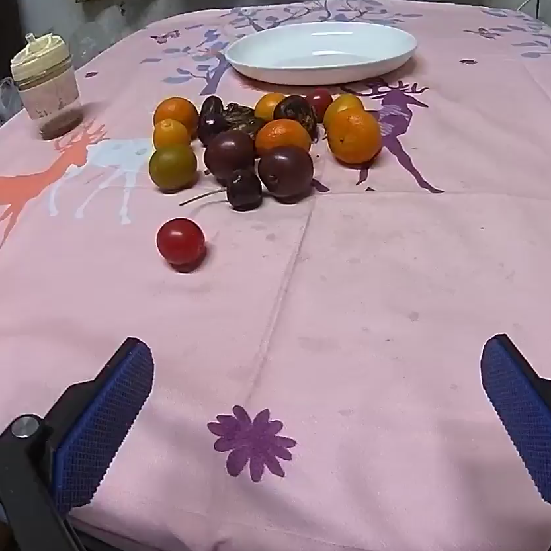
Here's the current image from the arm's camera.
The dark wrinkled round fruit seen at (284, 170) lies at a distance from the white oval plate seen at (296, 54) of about 13.9 inches.
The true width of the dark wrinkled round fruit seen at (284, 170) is 1.5 inches.
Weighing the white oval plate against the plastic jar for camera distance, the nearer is the plastic jar.
